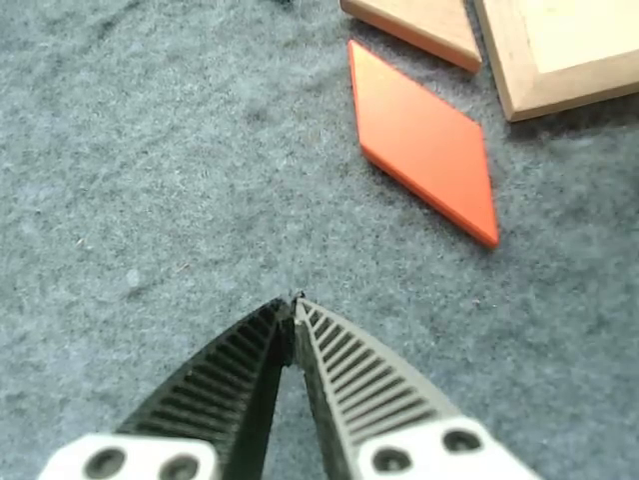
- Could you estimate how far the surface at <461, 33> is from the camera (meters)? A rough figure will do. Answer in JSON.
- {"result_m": 0.13}
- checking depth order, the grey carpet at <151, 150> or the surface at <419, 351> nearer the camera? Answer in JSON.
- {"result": "surface at <419, 351>"}
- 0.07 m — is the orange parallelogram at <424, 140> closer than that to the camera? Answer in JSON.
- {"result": false}
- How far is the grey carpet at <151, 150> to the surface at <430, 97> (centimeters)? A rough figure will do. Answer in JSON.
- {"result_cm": 9}
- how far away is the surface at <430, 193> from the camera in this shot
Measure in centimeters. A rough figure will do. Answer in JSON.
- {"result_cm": 13}
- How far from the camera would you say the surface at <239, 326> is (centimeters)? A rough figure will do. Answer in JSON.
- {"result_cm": 11}
